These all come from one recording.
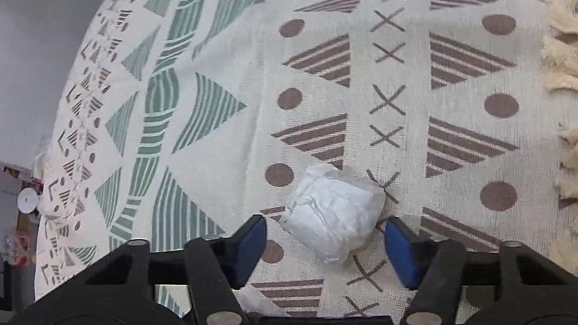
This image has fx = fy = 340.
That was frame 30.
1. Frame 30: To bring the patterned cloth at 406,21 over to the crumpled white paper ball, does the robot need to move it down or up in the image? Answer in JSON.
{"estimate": "down"}
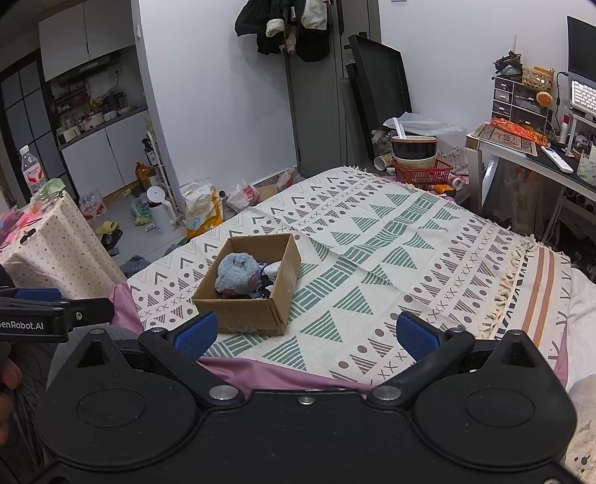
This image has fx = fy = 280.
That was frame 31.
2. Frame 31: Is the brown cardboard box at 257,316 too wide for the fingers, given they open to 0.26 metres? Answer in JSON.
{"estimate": false}
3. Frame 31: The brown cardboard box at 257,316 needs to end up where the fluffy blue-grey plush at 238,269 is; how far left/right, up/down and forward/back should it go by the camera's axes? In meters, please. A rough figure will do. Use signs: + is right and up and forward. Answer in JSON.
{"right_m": -0.05, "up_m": 0.07, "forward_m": 0.09}
